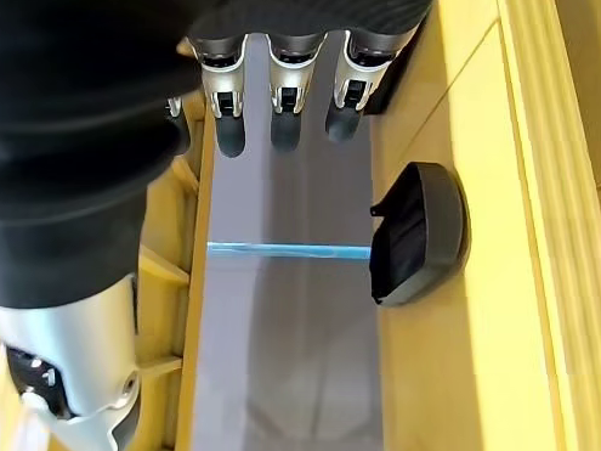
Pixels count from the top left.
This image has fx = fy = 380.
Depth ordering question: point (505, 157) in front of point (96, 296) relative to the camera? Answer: No
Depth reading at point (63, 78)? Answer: 1.8 inches
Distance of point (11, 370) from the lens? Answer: 2.8 inches
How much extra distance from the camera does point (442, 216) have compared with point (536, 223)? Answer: 3.8 inches
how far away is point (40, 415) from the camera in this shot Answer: 3.0 inches
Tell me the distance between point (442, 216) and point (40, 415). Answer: 13.0 inches
